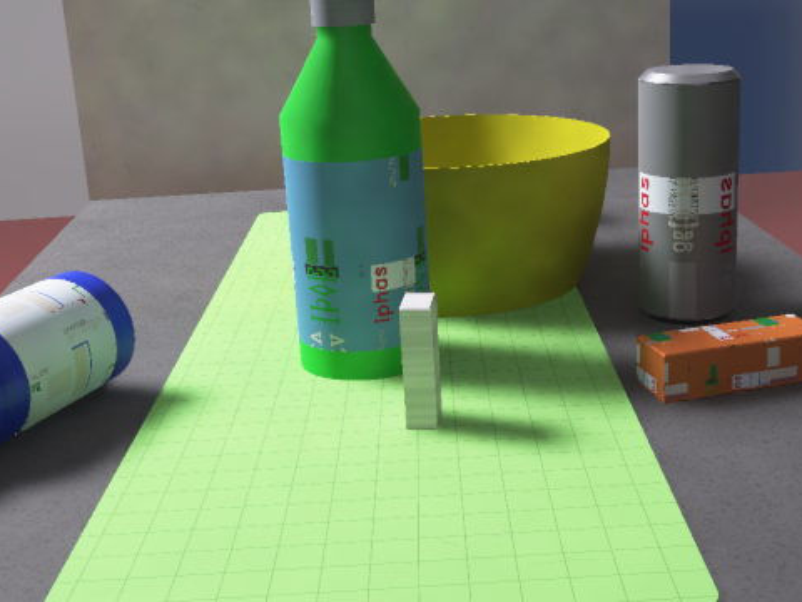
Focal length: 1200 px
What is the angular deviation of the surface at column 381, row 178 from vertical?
Around 0°
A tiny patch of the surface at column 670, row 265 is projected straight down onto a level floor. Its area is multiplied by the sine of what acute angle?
Around 0°
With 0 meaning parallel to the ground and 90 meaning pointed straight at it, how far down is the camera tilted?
Around 17°
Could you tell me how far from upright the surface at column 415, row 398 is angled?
Around 0°
